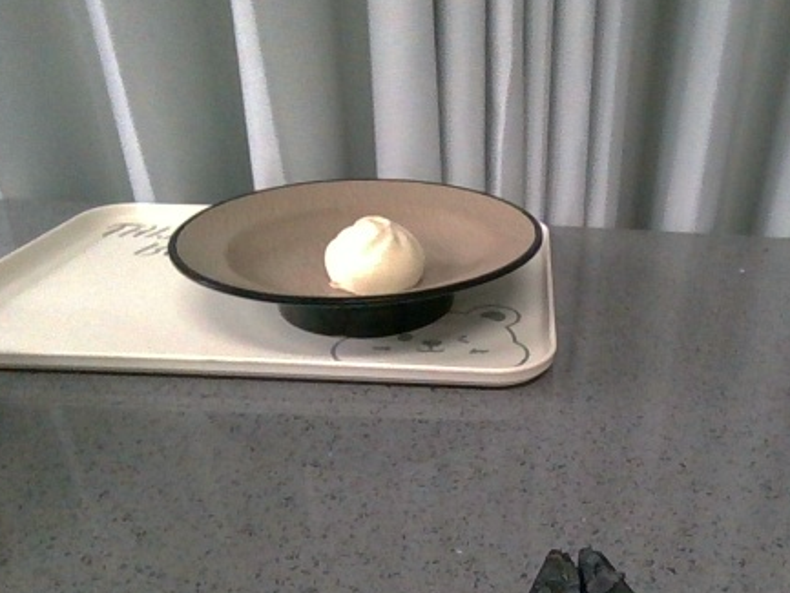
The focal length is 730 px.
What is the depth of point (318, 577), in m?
0.27
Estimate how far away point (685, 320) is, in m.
0.48
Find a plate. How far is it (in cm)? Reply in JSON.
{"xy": [252, 247], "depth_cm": 47.4}
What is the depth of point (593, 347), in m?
0.44
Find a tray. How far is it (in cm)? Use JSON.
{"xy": [86, 298], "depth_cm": 47.9}
